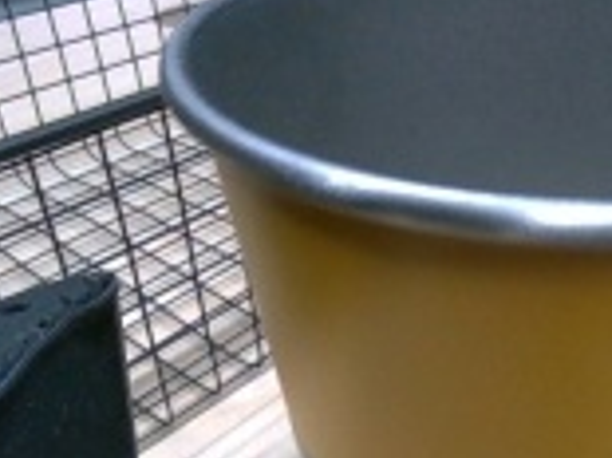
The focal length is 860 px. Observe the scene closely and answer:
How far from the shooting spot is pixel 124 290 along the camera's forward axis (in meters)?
0.261

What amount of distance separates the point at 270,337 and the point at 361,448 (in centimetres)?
1.5

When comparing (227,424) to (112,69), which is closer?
(227,424)

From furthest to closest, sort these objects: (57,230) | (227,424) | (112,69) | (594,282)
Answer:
1. (112,69)
2. (57,230)
3. (227,424)
4. (594,282)

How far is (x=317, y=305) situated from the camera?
2.90 inches

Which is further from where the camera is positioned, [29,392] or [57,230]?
[57,230]

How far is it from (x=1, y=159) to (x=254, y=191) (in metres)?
0.096

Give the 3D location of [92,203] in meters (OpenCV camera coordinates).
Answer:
(-0.071, -0.009, 0.312)

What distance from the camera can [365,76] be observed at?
11.8 centimetres

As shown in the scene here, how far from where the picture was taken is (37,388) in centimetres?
7.3

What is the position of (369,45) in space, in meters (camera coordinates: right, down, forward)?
(0.009, -0.025, 0.117)

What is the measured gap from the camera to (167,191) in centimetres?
31.2

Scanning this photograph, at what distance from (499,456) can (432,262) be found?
0.070 feet

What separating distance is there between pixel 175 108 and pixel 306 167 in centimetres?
1.9

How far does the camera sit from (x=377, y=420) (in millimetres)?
77

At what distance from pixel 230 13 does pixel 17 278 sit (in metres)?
0.192

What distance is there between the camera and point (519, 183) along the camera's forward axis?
12.8 centimetres

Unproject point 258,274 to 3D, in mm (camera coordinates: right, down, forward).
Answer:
(-4, 4, 83)

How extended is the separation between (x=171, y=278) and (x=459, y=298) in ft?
0.677

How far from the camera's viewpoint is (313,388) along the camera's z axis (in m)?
0.084

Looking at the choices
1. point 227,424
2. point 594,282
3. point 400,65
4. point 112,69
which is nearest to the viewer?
point 594,282

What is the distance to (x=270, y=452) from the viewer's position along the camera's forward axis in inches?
7.67

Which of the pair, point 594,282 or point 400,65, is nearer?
point 594,282
